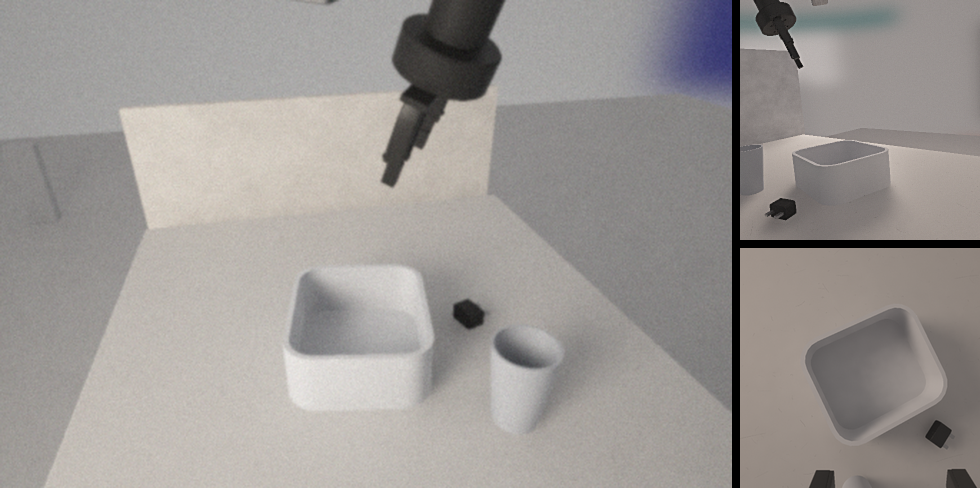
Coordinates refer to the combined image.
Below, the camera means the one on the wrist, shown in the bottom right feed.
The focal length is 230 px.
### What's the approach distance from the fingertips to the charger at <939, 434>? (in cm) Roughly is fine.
24

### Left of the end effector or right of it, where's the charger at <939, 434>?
right

